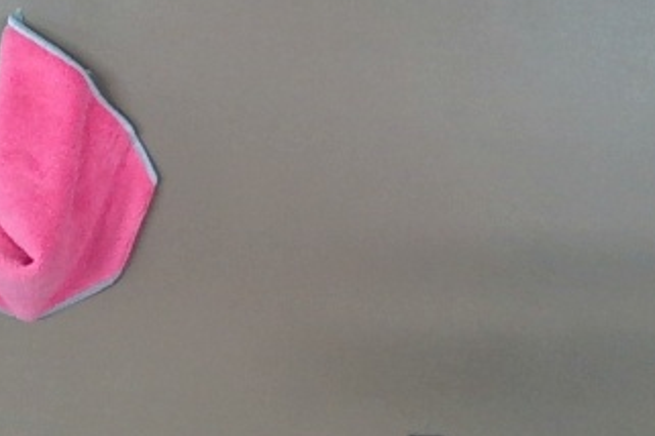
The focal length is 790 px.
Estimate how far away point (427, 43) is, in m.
0.555
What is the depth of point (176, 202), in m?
0.565
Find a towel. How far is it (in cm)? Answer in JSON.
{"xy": [35, 235], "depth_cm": 51.9}
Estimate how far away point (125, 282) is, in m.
0.570
